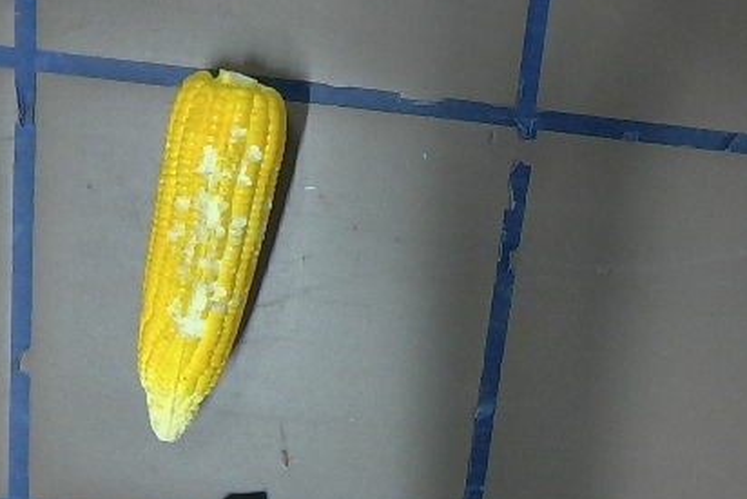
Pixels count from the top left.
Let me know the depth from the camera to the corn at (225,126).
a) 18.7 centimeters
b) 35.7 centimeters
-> b
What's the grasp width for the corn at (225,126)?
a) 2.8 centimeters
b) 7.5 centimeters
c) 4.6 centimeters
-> c
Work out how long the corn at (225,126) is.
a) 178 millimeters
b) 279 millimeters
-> a
